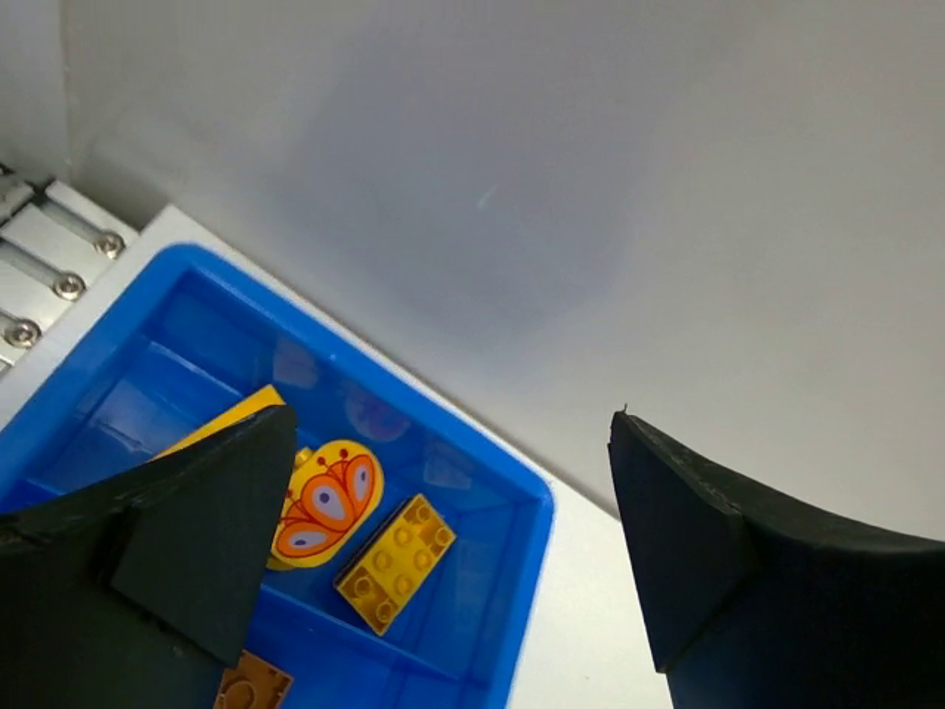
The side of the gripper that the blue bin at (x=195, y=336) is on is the left.
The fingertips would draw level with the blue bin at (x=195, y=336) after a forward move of 8 centimetres.
